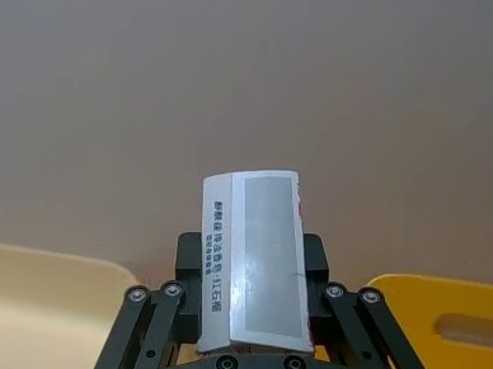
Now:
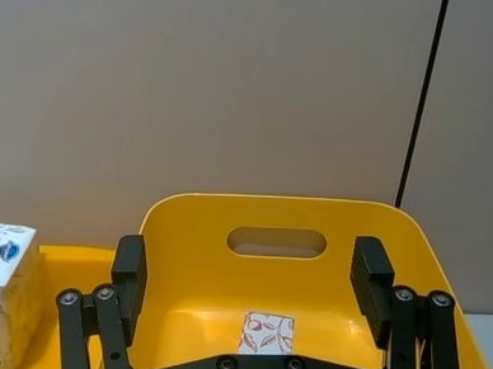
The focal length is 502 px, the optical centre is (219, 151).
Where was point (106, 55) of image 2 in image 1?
[342, 142]
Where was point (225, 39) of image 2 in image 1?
[462, 134]
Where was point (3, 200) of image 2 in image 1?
hidden
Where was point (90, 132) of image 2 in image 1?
[314, 209]
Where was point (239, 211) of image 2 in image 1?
[452, 297]
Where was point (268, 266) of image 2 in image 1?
[476, 357]
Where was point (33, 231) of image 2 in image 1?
hidden
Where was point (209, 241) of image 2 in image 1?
[415, 324]
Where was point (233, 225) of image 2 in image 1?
[443, 310]
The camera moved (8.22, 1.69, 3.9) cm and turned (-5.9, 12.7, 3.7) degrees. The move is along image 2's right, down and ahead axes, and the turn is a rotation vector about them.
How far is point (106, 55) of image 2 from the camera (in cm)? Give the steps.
In image 1: (342, 142)
Lens distortion: small
Corrected for the turn = (342, 142) rotated by (5.9, -12.7, -3.7) degrees = (226, 87)
Disparity in x = 226 − 106 = 120 px
Pixels from centre = 226 − 219 = 7 px
Depth = (focal length × move right − pixels from centre × move ahead) / disparity = (502 × 8.22 − 7 × 3.9) / 120 = (4126.44 − 27.3) / 120 = 4099.14 / 120 = 34.2 cm
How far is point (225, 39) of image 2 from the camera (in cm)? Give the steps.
In image 1: (462, 134)
Lens distortion: small
Corrected for the turn = (462, 134) rotated by (5.9, -12.7, -3.7) degrees = (335, 74)
Disparity in x = 335 − 225 = 110 px
Pixels from centre = 335 − 219 = 116 px
Depth = (focal length × move right − pixels from centre × move ahead) / disparity = (502 × 8.22 − 116 × 3.9) / 110 = (4126.44 − 452.4) / 110 = 3674.04 / 110 = 33.4 cm
